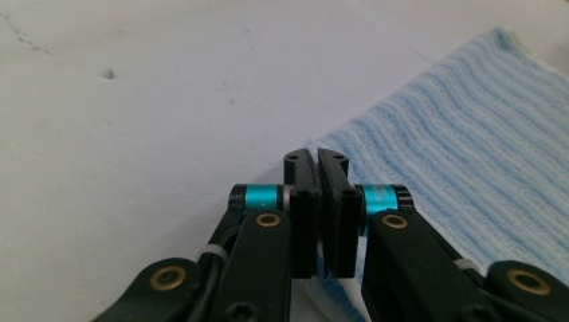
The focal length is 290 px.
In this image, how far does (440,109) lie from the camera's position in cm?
17.9

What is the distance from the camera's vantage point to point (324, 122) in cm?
15.4

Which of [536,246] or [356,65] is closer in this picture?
[536,246]

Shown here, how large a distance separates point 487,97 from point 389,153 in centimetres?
11.0

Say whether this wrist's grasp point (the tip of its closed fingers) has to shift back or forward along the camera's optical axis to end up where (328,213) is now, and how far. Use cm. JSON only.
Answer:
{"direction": "back", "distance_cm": 3.2}

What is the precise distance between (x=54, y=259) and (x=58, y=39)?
0.113 metres

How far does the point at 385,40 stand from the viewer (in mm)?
216

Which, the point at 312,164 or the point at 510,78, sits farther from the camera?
the point at 510,78

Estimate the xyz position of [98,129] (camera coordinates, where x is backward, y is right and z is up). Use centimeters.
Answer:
(-12.2, -7.8, 1.3)

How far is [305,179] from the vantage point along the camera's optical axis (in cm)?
8.5

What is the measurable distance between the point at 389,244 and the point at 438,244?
0.034ft

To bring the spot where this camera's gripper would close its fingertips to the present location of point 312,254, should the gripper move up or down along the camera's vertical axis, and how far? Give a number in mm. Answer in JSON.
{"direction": "down", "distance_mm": 18}

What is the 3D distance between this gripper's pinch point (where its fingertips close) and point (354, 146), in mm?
39

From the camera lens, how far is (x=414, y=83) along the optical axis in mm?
188

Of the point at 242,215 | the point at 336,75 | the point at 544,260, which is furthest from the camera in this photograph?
the point at 336,75

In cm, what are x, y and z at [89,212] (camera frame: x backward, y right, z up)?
(-10.3, -7.0, -1.8)

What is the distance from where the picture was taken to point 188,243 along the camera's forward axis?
10.5 centimetres

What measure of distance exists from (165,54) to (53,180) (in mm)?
84

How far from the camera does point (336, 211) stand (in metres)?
0.076

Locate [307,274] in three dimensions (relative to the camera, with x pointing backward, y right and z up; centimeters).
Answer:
(-8.1, 0.6, -3.2)

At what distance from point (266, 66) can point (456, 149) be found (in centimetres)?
11.8

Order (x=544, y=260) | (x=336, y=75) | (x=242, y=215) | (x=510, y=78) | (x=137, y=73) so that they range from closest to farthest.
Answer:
(x=242, y=215)
(x=544, y=260)
(x=137, y=73)
(x=336, y=75)
(x=510, y=78)

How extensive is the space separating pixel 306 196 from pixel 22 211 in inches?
3.85

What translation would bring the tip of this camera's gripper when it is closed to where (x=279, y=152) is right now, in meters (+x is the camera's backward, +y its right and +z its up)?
(-0.023, -0.012, 0.012)

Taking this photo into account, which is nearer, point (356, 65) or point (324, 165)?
point (324, 165)

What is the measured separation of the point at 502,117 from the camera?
0.620 ft

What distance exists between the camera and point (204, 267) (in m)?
0.060
